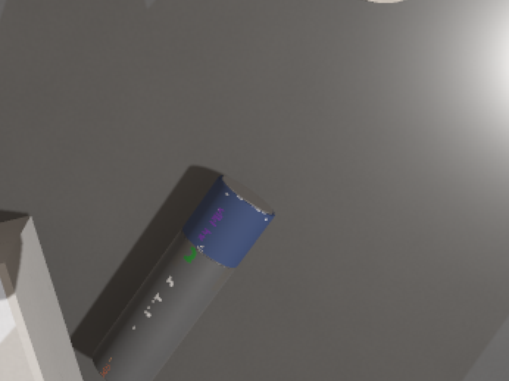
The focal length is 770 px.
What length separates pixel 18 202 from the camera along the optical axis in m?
0.16

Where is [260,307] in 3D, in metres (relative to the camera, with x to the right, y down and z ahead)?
(0.001, 0.027, 0.176)

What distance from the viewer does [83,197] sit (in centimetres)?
16.5

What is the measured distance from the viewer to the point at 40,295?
15.6 cm

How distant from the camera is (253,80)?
161 millimetres

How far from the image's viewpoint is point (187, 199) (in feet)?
0.55

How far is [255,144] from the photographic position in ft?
0.54

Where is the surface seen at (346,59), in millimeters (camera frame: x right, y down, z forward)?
(19, -27, 162)

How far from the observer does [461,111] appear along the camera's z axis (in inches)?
6.62

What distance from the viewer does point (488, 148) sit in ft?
0.56

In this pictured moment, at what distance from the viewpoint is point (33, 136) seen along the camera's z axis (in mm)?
160
